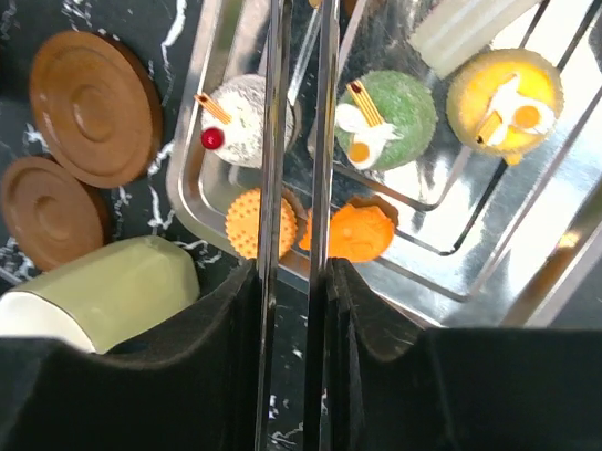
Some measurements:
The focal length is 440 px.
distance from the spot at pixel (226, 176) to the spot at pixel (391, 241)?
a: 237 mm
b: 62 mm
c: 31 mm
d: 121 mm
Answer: d
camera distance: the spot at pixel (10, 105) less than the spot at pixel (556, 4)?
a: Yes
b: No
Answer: b
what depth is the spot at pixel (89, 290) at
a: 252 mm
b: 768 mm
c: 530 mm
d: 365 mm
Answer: a
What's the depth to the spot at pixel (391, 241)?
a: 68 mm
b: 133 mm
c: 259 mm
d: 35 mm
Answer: c
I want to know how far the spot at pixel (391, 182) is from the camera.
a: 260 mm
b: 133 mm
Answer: a
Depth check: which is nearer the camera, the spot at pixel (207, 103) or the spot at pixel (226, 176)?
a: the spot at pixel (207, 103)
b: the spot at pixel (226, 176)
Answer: a
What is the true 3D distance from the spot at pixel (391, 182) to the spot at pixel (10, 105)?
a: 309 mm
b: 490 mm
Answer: a
